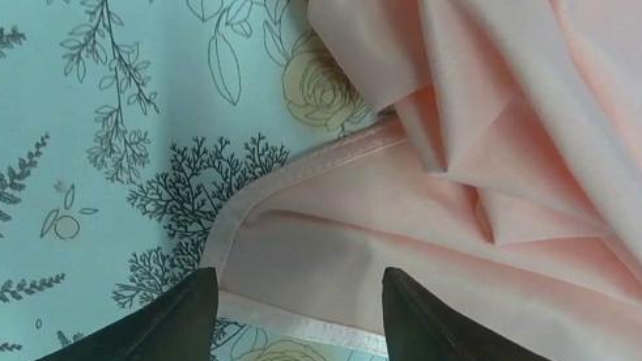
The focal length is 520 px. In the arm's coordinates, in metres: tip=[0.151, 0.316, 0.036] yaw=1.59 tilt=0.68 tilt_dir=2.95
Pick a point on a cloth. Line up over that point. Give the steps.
Cloth: at (535, 33)
Going straight down, the gripper lands at: (287, 260)
Offset right in the image ~ 0.047 m
Offset up in the image ~ 0.065 m
Image right, in the arm's axes = (cos(yaw), sin(yaw)) = (cos(1.59), sin(1.59)) = (-0.019, 1.000)
Image up, in the arm's axes = (-sin(yaw), cos(yaw)) = (-1.000, -0.019)
Move = offset right * image right + offset up * image up = 0.047 * (-0.019, 1.000) + 0.065 * (-1.000, -0.019) = (-0.066, 0.046) m
Target = tip + move = (0.151, 0.316) + (-0.066, 0.046) = (0.085, 0.362) m
Length of the move = sqrt((-0.066)**2 + 0.046**2) = 0.080 m
Lined up before the move (within 0.02 m)? 0.080 >= 0.02, so no
